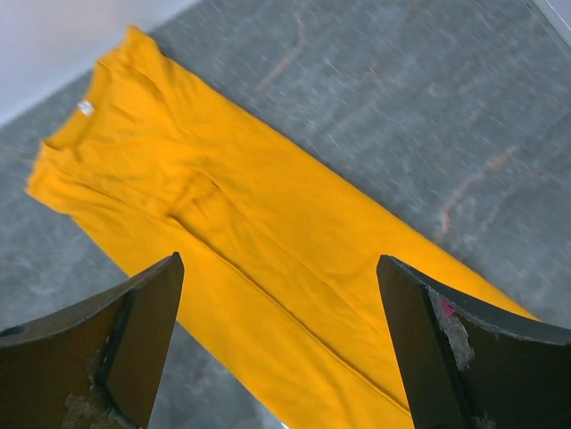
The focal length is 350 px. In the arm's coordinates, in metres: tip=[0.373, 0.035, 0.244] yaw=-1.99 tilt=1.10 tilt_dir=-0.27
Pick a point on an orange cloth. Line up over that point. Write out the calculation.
Orange cloth: at (165, 170)
Going straight down, the gripper lands at: (341, 279)
Gap right in the image ≈ -0.207 m
Gap up in the image ≈ 0.135 m
Image right, in the arm's axes = (cos(yaw), sin(yaw)) = (cos(-1.99), sin(-1.99)) = (-0.407, -0.913)
Image up, in the arm's axes = (-sin(yaw), cos(yaw)) = (0.913, -0.407)
Move = gap right · image right + gap up · image up = -0.207 · (-0.407, -0.913) + 0.135 · (0.913, -0.407) = (0.208, 0.134) m
Target = tip + move = (0.373, 0.035) + (0.208, 0.134) = (0.581, 0.169) m
Distance to move = √(0.208² + 0.134²) = 0.247 m
Lined up already (within 0.02 m)? 0.247 ≥ 0.02, so no
